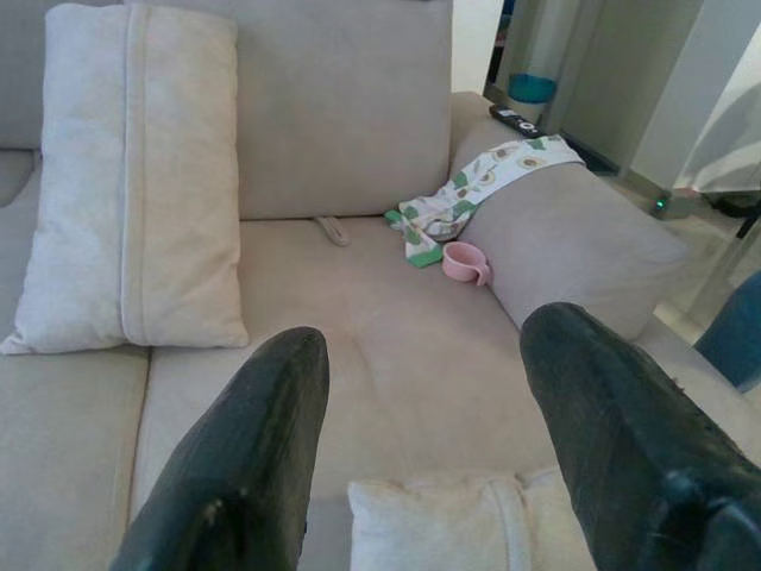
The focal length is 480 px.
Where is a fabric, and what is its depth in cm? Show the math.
Position in the image: (434, 219)
Endpoints: (404, 242), (561, 138)
Span in pixels = √((561 - 404)² + (242 - 138)²) = 188 px
Real span ≈ 38.2 cm
Distance = focal length · real span / span in pixels = 480 · 38.2 / 188 = 97.5 cm
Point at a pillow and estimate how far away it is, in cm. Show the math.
Position in the image: (561, 238)
Endpoints: (489, 201), (650, 319)
Span in pixels = √((650 - 489)² + (319 - 201)²) = 200 px
Real span ≈ 34.1 cm
Distance = focal length · real span / span in pixels = 480 · 34.1 / 200 = 81.8 cm
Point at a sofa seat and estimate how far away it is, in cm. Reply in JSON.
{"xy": [69, 407], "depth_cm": 59.1}
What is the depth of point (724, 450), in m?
0.060
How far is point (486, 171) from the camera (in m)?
0.940
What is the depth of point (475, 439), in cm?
63.5
